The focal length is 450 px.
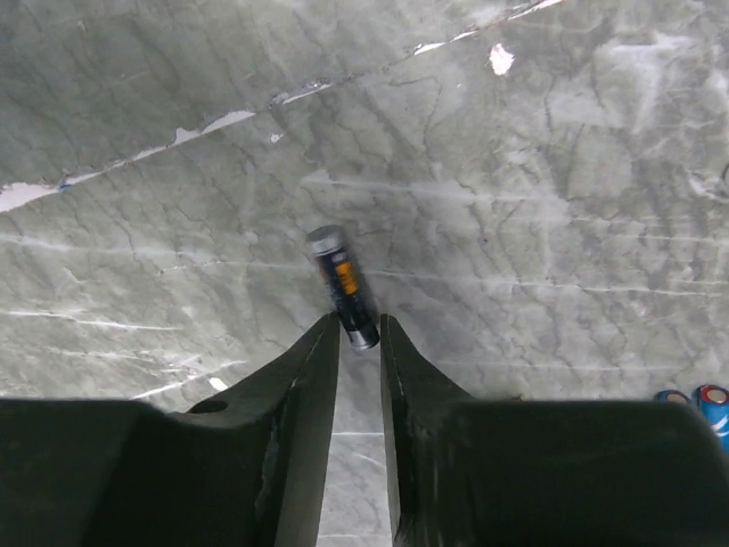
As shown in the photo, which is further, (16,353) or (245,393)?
(16,353)

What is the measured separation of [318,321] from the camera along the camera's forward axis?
0.449 feet

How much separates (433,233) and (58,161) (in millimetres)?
108

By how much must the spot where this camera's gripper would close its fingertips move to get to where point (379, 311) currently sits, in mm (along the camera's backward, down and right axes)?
(-1, -5, 8)

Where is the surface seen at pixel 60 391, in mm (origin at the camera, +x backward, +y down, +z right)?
(-170, 46, -120)

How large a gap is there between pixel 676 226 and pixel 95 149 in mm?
170

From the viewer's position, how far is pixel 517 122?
118 millimetres

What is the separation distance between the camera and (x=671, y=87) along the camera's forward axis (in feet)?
0.37

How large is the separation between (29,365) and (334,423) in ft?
0.38

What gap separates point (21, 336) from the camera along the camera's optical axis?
0.16 meters

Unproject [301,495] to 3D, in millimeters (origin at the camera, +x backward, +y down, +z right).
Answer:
(-87, 44, -14)

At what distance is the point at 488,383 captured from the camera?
0.17 meters

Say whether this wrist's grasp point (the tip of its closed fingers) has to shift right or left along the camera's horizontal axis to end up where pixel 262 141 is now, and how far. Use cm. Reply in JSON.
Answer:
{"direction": "left", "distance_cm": 2.5}

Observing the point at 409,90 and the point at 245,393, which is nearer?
the point at 245,393

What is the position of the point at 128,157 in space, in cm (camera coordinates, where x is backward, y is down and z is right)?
(-12.4, -3.1, -6.8)

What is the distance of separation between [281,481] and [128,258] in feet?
0.33

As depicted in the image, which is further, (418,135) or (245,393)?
(418,135)

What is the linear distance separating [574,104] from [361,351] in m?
0.10

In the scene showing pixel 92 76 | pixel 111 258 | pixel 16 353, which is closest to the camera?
pixel 92 76

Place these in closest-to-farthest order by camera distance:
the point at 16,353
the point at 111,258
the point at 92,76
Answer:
1. the point at 92,76
2. the point at 111,258
3. the point at 16,353

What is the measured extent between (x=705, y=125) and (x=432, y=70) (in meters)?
0.07

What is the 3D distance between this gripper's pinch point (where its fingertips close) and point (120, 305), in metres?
0.08

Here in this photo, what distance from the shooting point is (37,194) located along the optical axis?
0.424ft

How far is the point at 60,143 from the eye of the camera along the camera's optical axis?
0.12 m

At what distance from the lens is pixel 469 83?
113 millimetres

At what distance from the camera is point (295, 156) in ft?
0.41

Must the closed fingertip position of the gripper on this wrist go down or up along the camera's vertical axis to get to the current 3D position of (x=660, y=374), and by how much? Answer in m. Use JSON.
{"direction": "down", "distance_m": 0.020}
